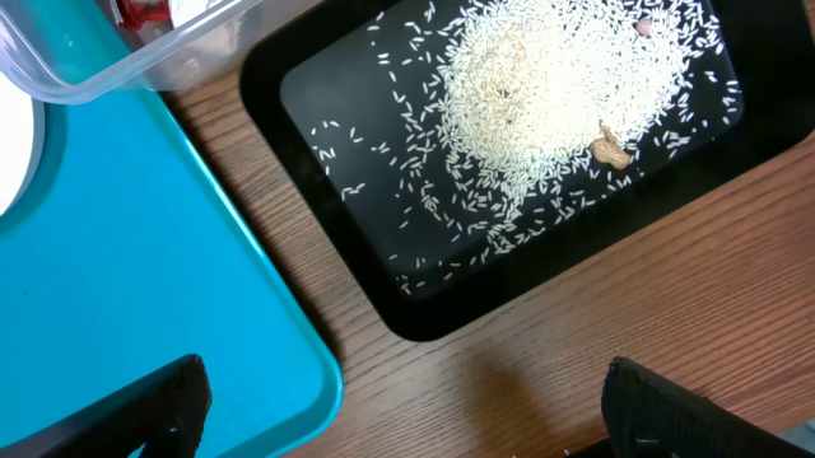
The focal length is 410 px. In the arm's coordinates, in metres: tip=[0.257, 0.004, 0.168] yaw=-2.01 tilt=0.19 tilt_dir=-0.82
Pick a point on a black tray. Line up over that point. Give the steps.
Black tray: pixel (765, 26)
Where the gripper would land: (386, 214)
Gap right in the image: about 0.209 m
Gap up in the image: about 0.109 m
Image right, in the arm's axes = (cos(yaw), sin(yaw)) = (cos(-2.01), sin(-2.01)) = (-0.425, -0.905)
Image up, in the arm's axes = (-sin(yaw), cos(yaw)) = (0.905, -0.425)
Move = gap right * image right + gap up * image up = 0.209 * (-0.425, -0.905) + 0.109 * (0.905, -0.425) = (0.010, -0.235) m
Goal = tip + move = (0.257, 0.004) + (0.010, -0.235) = (0.267, -0.231) m
Length of the move = sqrt(0.010^2 + (-0.235)^2) = 0.235 m
Lined up already (within 0.02 m)? 0.235 >= 0.02, so no
